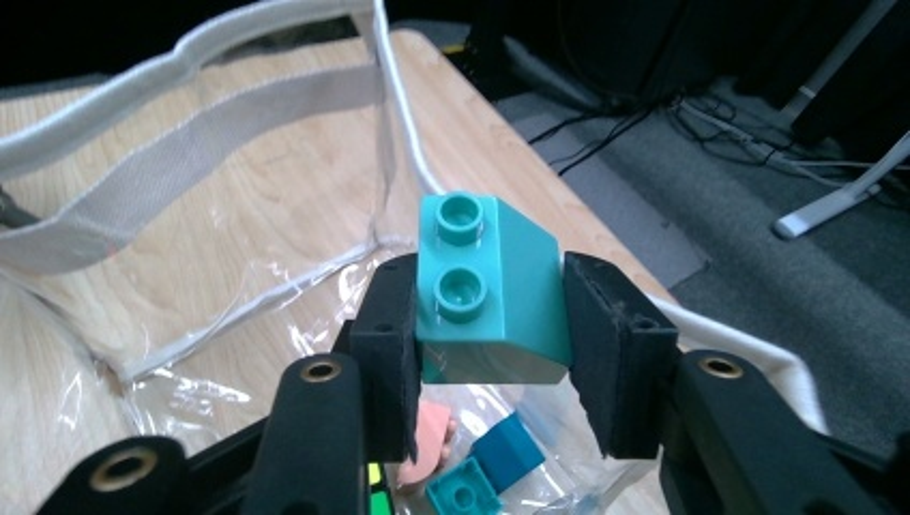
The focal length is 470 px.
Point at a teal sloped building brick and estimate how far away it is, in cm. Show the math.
Position in the image: (488, 286)
Opposite edges: (492, 196), (492, 383)
Apparent span = 383 - 196 = 187 px
Physical span ≈ 3.7 cm
Distance = focal length × physical span / apparent span = 470 × 3.7 / 187 = 9.3 cm
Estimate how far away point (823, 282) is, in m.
1.28
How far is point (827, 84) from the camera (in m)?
1.55
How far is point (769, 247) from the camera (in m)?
1.33
